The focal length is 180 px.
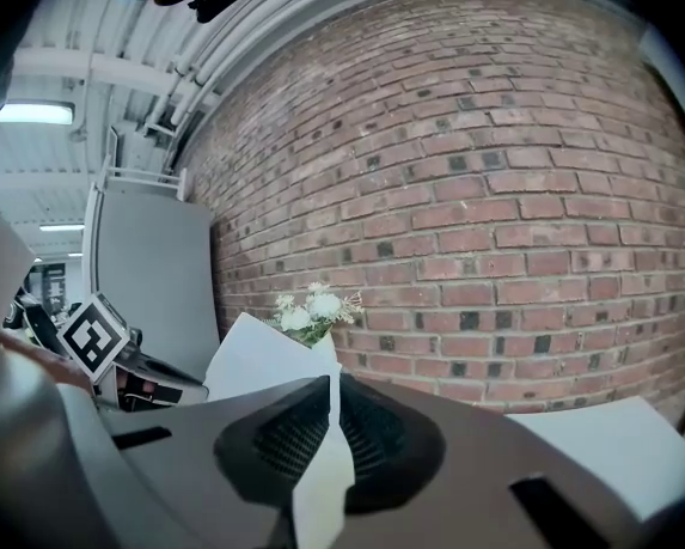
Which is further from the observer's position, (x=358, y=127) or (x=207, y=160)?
(x=207, y=160)

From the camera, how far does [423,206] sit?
380 mm

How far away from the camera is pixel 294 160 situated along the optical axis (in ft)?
1.816

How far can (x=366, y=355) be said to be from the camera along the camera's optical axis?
45.3 centimetres

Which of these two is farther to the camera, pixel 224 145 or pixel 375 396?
pixel 224 145

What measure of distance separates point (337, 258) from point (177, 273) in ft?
2.216

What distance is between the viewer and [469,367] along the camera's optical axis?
0.332m

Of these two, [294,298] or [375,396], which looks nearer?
[375,396]

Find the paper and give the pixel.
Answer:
(258, 359)

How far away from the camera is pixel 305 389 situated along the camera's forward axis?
87 millimetres

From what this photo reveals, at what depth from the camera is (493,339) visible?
31.2cm

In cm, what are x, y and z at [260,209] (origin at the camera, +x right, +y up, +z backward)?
(-31.4, 25.1, -64.0)

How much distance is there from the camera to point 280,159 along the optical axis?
1.919 feet

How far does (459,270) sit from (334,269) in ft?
1.013

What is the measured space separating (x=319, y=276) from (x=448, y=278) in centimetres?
33.5

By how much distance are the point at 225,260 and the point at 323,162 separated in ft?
2.087

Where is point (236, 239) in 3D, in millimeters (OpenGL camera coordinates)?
(-468, 159, -724)

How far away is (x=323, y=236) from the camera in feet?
1.665
